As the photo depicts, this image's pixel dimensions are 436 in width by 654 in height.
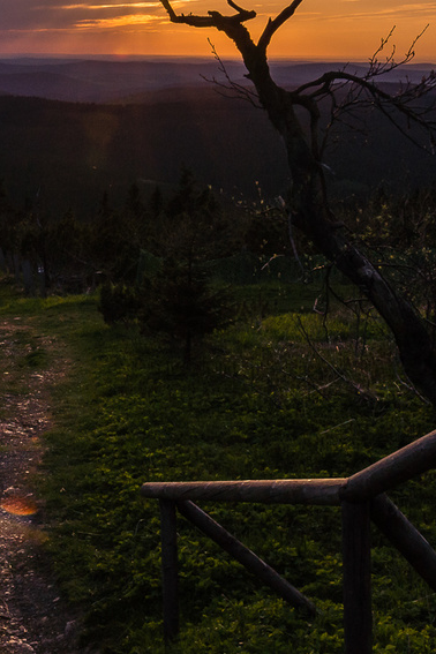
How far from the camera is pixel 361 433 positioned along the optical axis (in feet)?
31.7

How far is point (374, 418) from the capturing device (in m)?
10.1

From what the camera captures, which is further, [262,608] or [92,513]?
[92,513]

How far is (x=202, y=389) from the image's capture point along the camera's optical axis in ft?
40.2

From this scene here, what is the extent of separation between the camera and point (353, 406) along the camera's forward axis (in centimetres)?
1067

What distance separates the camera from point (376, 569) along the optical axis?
637cm

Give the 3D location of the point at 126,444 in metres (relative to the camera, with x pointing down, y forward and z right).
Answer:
(1.52, 9.90, -1.21)

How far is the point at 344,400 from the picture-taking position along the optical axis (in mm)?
10840

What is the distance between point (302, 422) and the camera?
403 inches

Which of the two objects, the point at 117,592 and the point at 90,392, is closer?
the point at 117,592

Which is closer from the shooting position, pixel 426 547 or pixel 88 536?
pixel 426 547

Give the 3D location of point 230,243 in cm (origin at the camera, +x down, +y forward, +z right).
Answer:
(-226, 1980, 33)

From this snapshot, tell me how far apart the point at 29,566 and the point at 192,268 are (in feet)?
23.8

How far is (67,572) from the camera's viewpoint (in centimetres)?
699

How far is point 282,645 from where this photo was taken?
478cm

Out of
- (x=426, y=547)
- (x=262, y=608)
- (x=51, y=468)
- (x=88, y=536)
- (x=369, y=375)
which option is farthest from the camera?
(x=369, y=375)

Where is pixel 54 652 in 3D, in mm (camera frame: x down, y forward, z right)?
(2499, 5993, -1265)

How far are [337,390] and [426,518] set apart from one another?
13.4ft

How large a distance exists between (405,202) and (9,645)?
8.15m

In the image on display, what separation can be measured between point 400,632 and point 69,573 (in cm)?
323

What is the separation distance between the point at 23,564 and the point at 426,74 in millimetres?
6742

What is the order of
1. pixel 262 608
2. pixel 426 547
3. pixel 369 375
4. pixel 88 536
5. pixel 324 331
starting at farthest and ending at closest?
pixel 324 331 > pixel 369 375 > pixel 88 536 > pixel 262 608 > pixel 426 547

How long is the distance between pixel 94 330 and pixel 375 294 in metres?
9.78
